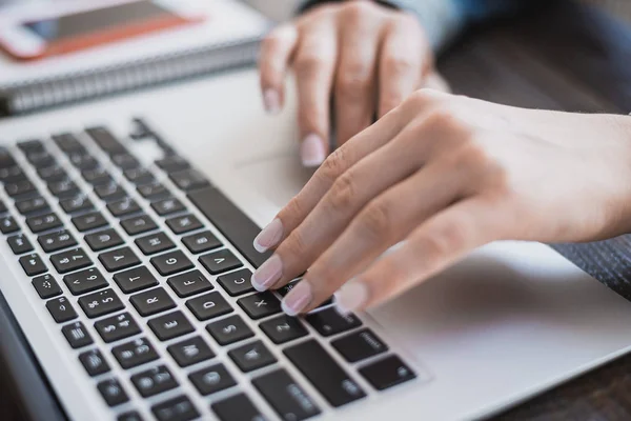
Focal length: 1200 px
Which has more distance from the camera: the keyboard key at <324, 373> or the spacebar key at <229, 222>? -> the spacebar key
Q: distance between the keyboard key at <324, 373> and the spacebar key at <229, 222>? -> 141mm
